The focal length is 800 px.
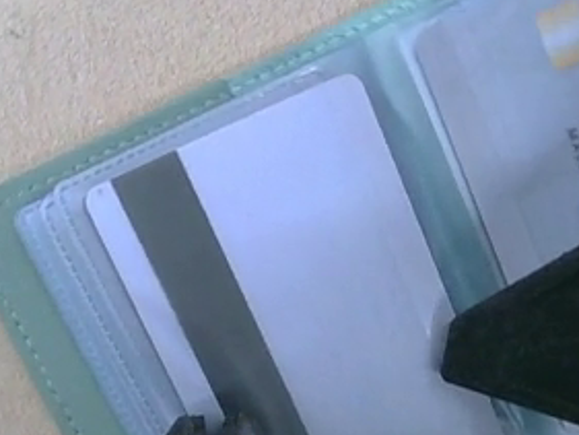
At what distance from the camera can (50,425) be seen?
15.8cm

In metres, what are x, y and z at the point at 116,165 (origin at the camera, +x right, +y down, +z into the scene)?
(-0.034, -0.010, 0.156)

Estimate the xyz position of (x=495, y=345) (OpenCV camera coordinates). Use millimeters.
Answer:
(36, 23, 142)

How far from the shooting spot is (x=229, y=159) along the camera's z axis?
0.158m

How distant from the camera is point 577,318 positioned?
0.440 ft

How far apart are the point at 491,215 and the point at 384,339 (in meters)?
0.033

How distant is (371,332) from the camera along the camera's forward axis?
163 millimetres

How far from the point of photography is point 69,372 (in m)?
0.157

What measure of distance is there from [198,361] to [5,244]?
0.045 m

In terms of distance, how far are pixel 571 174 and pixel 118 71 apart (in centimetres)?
9.2

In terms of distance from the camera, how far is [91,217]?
15.6 centimetres

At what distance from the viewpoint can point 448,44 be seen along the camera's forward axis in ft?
0.531

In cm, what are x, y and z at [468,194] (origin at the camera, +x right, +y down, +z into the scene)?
(3.6, -0.4, 16.3)

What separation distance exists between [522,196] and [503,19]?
35 mm

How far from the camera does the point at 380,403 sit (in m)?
0.164

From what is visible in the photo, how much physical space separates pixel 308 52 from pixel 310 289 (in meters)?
0.046

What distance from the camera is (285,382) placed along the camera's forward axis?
16.2 cm

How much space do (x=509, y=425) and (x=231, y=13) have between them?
10.1 cm
